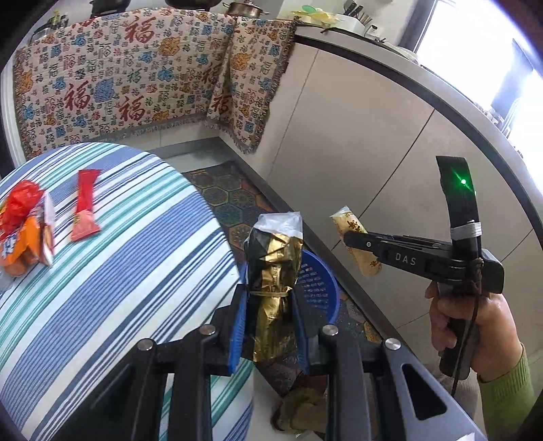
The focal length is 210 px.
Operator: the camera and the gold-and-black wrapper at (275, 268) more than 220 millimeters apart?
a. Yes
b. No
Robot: b
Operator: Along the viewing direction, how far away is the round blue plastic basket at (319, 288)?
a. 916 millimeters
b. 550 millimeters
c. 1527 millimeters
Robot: b
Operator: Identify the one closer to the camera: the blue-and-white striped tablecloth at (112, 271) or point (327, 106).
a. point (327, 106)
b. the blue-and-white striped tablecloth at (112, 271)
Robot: b
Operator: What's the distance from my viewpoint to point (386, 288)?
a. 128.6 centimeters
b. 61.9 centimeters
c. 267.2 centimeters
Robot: b
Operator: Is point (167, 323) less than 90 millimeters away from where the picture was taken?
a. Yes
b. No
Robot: b
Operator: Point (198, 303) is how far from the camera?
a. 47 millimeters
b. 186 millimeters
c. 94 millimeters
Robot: b
